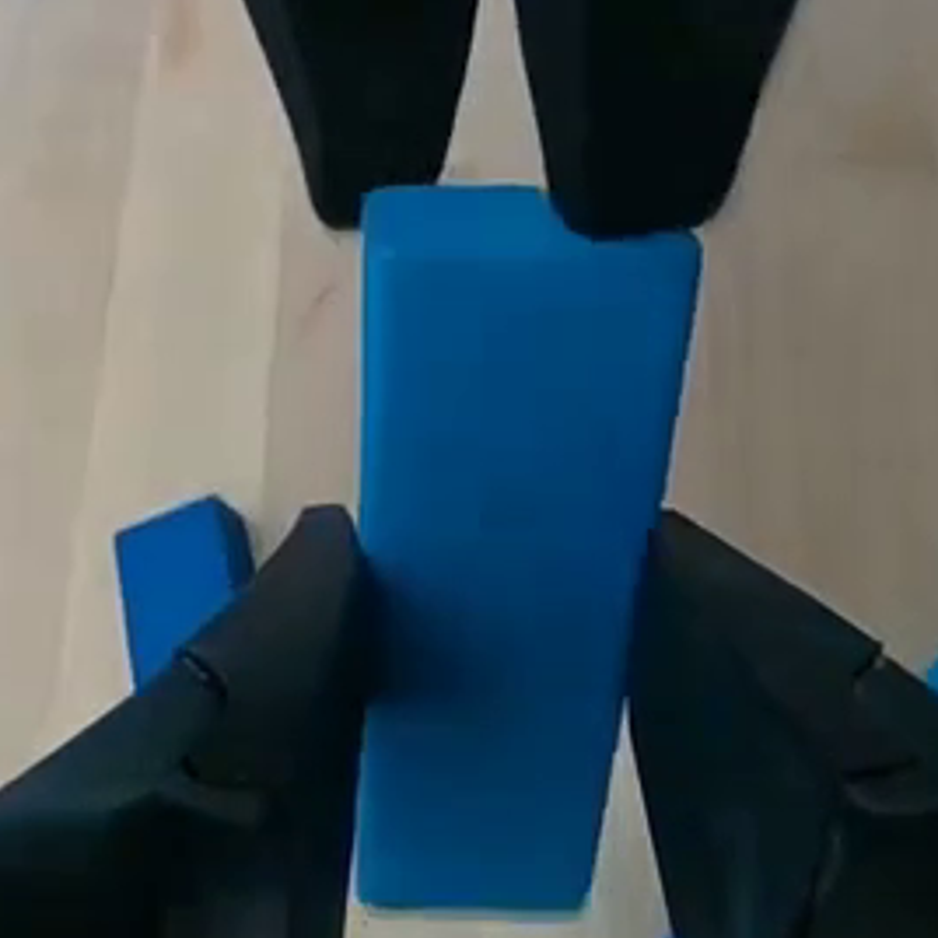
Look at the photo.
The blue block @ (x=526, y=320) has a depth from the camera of 8.6 cm.
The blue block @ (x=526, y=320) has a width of 2.3 cm.
